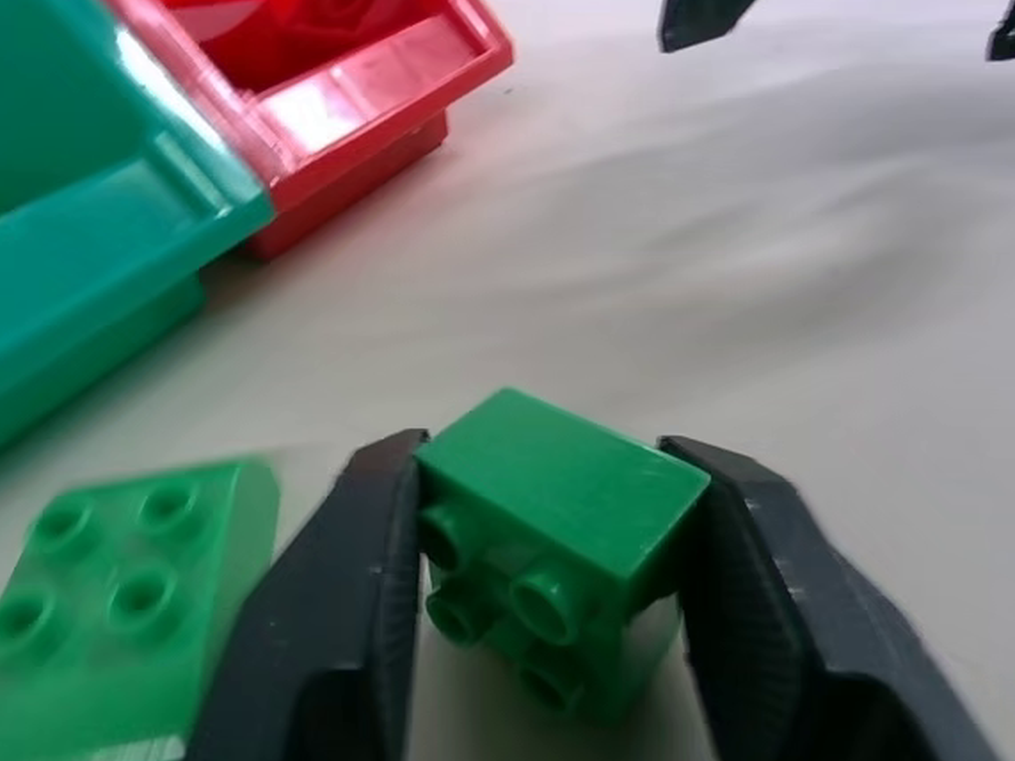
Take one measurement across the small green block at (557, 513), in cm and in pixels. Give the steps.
Physical span ≈ 3.4 cm
Edges: (497, 653), (596, 424)
Span in the image = sqrt((596 - 497)^2 + (653 - 424)^2) = 249 px
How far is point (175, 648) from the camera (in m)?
0.093
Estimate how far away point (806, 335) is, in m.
0.153
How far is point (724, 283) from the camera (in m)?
0.172
